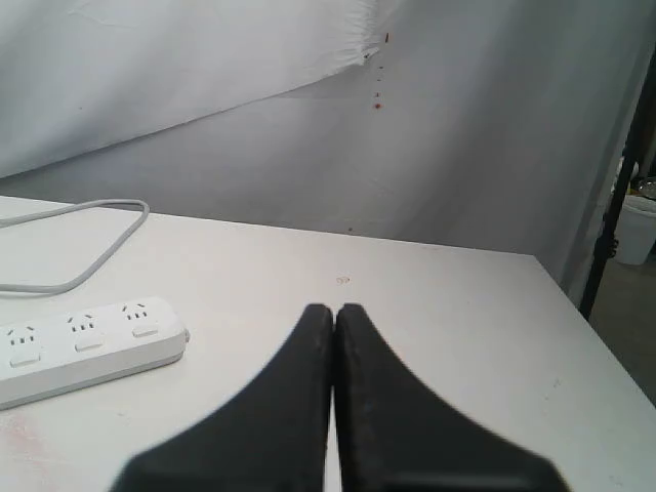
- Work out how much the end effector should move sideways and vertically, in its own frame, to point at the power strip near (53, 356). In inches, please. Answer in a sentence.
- To line the gripper up with the power strip near (53, 356) in its own frame, it should move 7.9 in left and 5.9 in down.
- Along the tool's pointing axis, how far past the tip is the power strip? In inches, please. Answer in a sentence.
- Along the gripper's pointing direction, the power strip lies ahead of the fingertips by 8.6 in.
